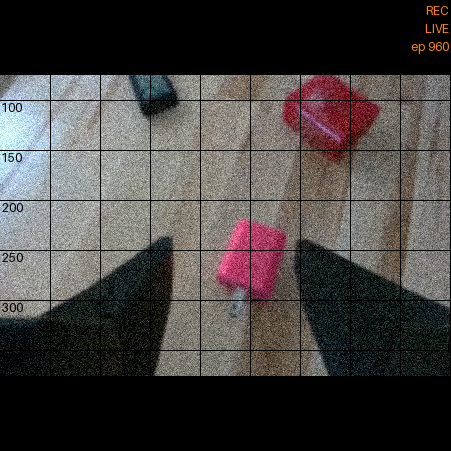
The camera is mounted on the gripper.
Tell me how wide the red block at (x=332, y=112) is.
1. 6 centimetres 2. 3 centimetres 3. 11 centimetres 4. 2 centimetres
1
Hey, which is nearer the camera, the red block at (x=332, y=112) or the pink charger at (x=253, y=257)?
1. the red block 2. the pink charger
2
